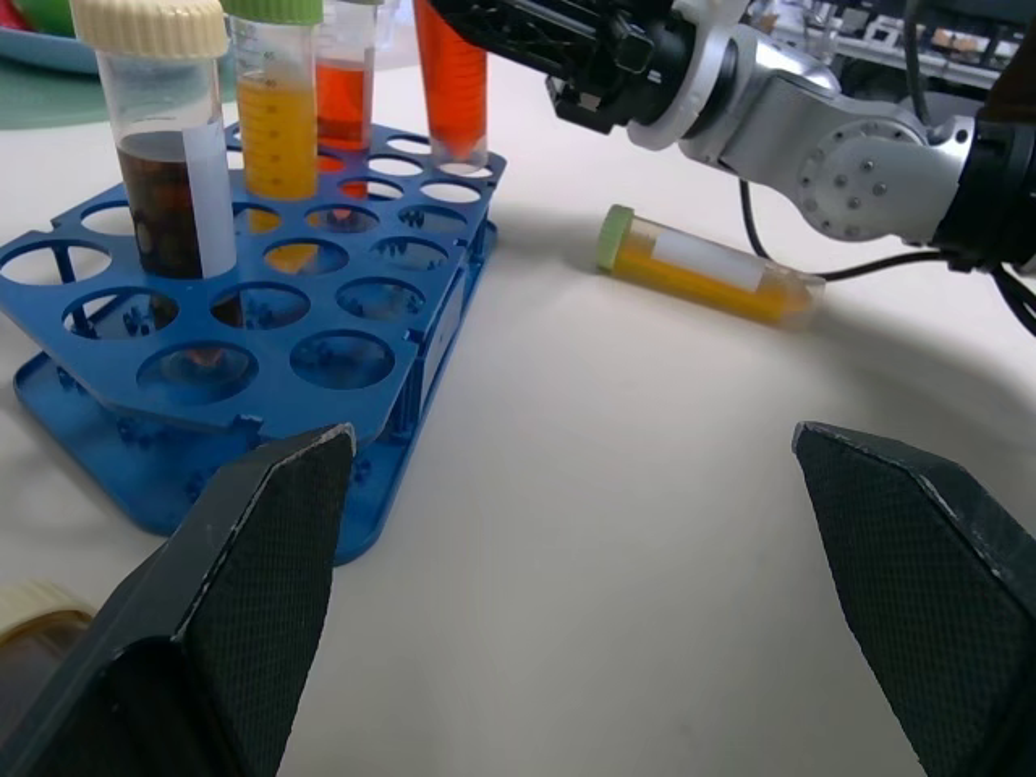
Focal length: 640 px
the yellow test tube at (667, 259) est. width = 31 mm
the yellow test tube at (667, 259) estimated length = 116 mm
